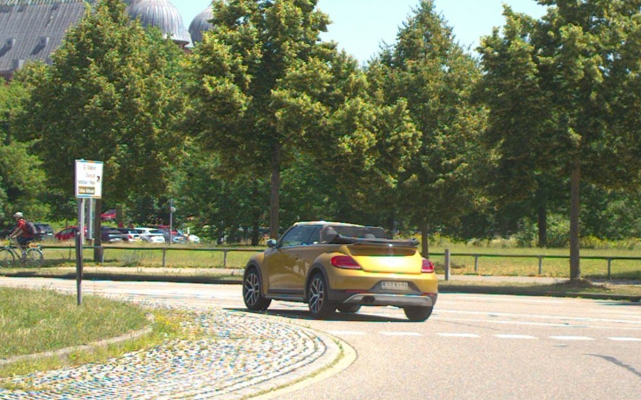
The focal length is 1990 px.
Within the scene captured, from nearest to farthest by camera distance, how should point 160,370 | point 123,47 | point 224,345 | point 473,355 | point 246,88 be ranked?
point 160,370 → point 224,345 → point 473,355 → point 246,88 → point 123,47

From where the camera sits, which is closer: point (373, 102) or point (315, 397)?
point (315, 397)

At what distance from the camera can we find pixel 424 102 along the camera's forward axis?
57.9 metres

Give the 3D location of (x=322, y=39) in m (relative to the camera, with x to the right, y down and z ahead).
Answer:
(0.05, -4.64, 57.81)

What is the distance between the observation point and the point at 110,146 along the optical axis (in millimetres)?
70580

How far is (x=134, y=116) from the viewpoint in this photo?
69.2 meters

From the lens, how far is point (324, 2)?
2279 inches

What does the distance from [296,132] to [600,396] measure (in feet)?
137

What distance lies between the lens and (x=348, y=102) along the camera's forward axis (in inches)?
2302

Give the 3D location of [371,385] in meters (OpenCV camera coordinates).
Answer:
(0.43, 1.57, 16.86)

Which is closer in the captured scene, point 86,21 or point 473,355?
point 473,355

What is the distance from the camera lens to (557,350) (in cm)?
2244

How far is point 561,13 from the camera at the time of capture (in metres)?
50.4

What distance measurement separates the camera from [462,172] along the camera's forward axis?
62881 millimetres

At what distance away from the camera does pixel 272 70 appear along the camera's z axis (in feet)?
189

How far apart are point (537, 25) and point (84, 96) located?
2243cm

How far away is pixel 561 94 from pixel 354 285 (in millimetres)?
22866

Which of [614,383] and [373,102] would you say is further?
[373,102]

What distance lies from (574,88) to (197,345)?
32.4 m

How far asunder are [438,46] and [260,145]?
8229 mm

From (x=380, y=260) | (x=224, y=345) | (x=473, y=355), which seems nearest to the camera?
(x=224, y=345)

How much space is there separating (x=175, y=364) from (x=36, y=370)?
5.09 ft

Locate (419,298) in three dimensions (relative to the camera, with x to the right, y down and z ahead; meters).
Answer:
(1.41, 1.40, 28.18)
